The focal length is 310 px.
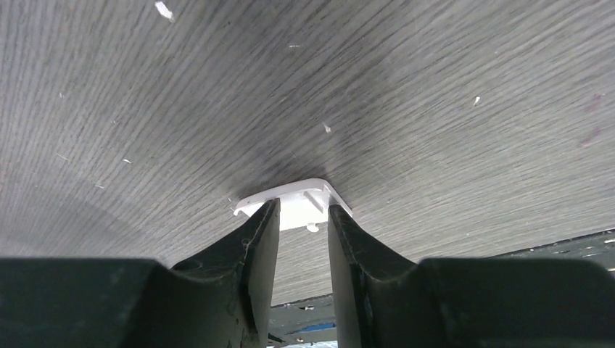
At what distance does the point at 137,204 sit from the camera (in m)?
0.173

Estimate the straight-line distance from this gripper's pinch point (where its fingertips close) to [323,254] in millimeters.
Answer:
55

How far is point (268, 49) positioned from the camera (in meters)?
0.093

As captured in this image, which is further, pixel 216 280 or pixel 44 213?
pixel 44 213

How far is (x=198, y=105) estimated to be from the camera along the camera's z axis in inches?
4.46

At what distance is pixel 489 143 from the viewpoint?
0.112 metres

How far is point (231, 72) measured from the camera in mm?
101

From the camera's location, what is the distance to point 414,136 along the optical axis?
0.371 feet

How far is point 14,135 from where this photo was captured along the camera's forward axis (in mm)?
138

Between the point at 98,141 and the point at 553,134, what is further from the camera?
the point at 98,141

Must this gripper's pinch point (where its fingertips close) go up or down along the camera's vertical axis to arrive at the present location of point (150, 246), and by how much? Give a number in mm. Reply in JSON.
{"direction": "down", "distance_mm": 32}

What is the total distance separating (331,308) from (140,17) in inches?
10.02

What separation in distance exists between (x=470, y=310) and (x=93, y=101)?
13.7 centimetres

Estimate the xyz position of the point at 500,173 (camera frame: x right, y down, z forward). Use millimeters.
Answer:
(75, -1, 123)

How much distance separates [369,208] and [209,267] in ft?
0.307

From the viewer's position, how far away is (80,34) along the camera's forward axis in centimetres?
9.6

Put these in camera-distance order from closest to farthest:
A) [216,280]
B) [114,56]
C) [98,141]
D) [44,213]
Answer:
[216,280]
[114,56]
[98,141]
[44,213]

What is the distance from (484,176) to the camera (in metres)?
0.125

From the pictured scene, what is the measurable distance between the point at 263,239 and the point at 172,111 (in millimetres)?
60

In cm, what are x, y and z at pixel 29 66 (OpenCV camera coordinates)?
(-9.7, -3.8, 10.8)

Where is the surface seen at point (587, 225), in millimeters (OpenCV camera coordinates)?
(128, 23, 143)

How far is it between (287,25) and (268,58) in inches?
0.47

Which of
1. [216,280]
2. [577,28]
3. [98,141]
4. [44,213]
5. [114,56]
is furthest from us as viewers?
[44,213]

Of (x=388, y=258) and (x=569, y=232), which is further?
(x=569, y=232)

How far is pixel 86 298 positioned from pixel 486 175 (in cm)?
13.2

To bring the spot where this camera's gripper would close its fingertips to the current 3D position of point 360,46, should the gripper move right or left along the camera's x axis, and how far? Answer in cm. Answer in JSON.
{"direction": "right", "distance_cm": 1.8}

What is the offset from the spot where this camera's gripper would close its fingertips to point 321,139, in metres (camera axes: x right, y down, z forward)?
(0.008, -0.030, -0.030)
